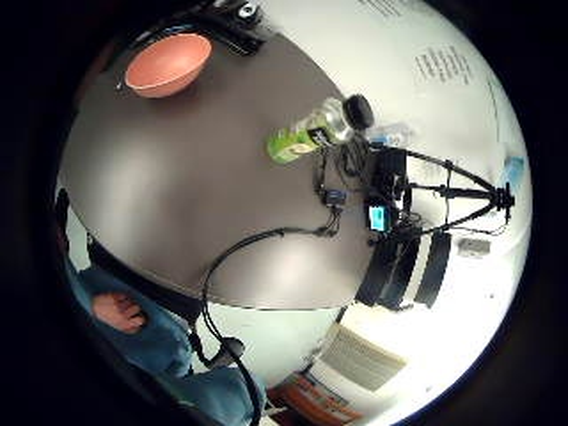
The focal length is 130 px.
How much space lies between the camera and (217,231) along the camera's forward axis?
8.88 inches

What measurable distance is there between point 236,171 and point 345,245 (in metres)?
0.40

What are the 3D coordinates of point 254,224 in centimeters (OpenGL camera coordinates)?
(-6.7, -3.9, -26.3)

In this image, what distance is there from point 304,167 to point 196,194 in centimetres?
24.1

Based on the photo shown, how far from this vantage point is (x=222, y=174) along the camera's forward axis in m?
0.23

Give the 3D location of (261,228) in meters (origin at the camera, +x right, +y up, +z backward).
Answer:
(-0.055, -0.047, -0.271)

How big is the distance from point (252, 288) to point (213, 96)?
1.359 feet

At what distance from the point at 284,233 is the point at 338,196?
0.592 feet

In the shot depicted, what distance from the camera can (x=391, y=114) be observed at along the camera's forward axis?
37.0 centimetres

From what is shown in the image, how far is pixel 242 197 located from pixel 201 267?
0.15 m

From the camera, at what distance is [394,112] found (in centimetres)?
35.2

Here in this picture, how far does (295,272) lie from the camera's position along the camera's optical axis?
31.7 cm

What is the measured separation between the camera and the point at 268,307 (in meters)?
0.28

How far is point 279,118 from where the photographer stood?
0.905 ft

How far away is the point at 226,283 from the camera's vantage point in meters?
0.23

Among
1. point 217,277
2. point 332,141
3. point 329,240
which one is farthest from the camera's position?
point 329,240

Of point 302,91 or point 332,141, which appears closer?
point 332,141

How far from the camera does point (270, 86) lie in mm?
256

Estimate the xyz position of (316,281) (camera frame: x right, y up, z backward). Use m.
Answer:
(0.084, -0.226, -0.358)

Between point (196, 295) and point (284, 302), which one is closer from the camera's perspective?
point (196, 295)

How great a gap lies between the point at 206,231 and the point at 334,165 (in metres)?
0.36

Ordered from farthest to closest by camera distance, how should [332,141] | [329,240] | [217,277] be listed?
[329,240]
[217,277]
[332,141]

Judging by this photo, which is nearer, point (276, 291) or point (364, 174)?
point (276, 291)
